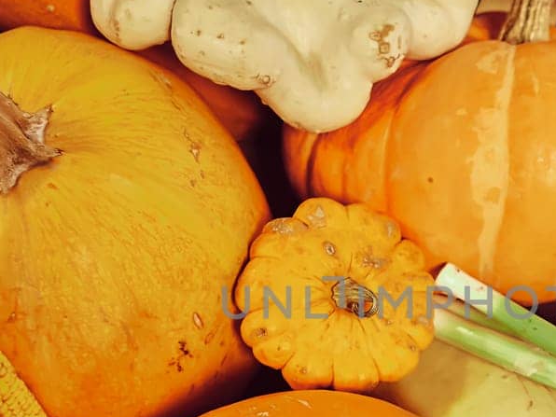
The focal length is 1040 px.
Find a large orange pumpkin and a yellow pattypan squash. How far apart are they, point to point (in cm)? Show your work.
Large orange pumpkin: pixel (62, 229), depth ≈ 49.0 cm
Yellow pattypan squash: pixel (336, 297), depth ≈ 58.3 cm
Offset in the image plane ≈ 12.5 cm
Depth offset = 58.3 − 49.0 = 9.3 cm
Straight-line distance = √(offset in the image plane² + depth offset²) = √(12.5² + 9.3²) = 15.6 cm
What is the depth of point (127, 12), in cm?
55.6
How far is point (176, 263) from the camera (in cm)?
52.2
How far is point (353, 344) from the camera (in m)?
0.575
